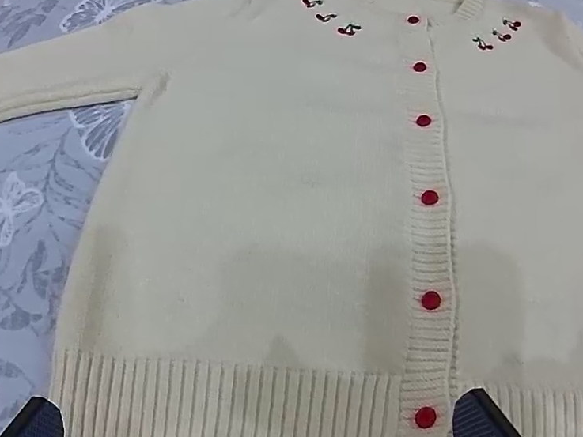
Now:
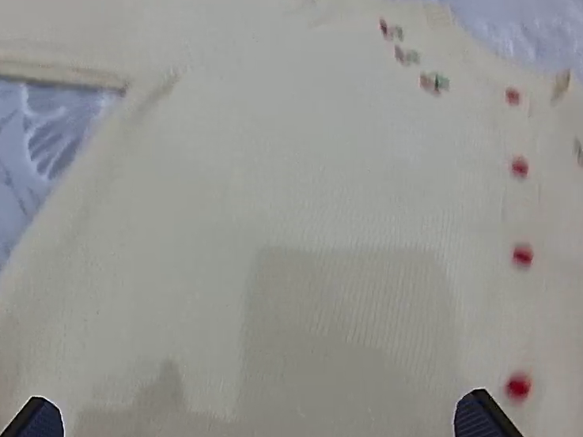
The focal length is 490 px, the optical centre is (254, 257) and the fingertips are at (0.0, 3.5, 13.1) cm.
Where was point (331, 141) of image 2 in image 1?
[276, 88]
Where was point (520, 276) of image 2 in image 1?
[427, 135]
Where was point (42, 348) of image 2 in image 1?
[120, 248]
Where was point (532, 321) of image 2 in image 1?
[441, 159]
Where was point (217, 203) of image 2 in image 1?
[211, 143]
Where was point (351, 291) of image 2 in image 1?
[305, 172]
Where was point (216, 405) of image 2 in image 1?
[233, 252]
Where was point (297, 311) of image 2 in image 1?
[272, 191]
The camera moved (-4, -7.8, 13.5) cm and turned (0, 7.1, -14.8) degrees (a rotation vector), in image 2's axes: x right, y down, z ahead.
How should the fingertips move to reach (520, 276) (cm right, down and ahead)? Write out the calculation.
Match in image 1: (427, 135)
Lens distortion: too large to triangulate
Depth by eye ~ 25.9 cm
Right of the camera ~ 15.7 cm
Down from the camera ~ 1.1 cm
From the fingertips = (right, down, depth) - fingertips = (15.7, 1.1, 25.9) - (0.0, 3.5, 13.1) = (15.7, -2.4, 12.8) cm
Between the fingers? no
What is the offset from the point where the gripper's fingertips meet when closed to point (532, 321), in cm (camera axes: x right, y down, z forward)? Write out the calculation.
Match in image 1: (441, 159)
Lens distortion: too large to triangulate
Depth by eye ~ 24.5 cm
Right of the camera ~ 15.9 cm
Down from the camera ~ 3.6 cm
From the fingertips = (right, down, depth) - fingertips = (15.9, 3.6, 24.5) - (0.0, 3.5, 13.1) = (15.9, 0.1, 11.4) cm
Between the fingers? no
